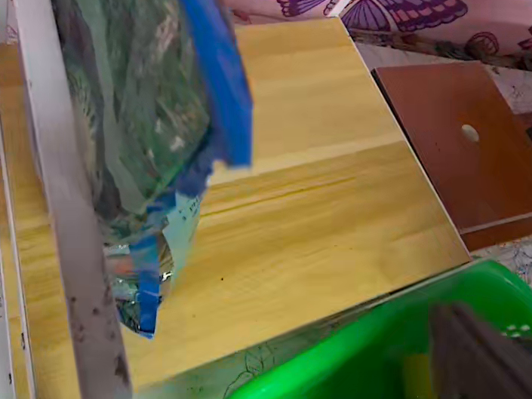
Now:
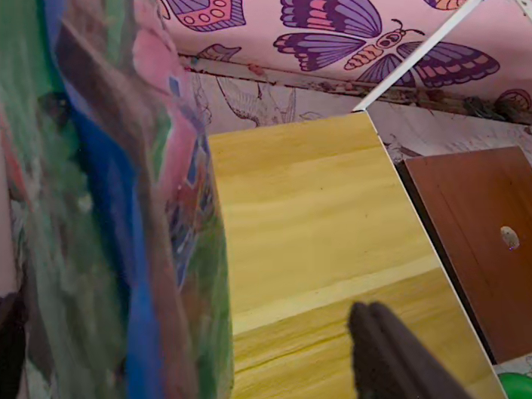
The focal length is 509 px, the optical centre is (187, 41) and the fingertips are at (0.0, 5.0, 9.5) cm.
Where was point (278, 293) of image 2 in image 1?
[261, 153]
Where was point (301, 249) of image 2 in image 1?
[282, 120]
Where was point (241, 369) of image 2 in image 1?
[227, 208]
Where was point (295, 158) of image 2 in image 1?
[277, 52]
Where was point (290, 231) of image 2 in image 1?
[272, 106]
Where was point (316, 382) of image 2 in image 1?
[296, 220]
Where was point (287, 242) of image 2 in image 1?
[269, 114]
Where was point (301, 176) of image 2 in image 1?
[282, 65]
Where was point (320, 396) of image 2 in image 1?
[299, 230]
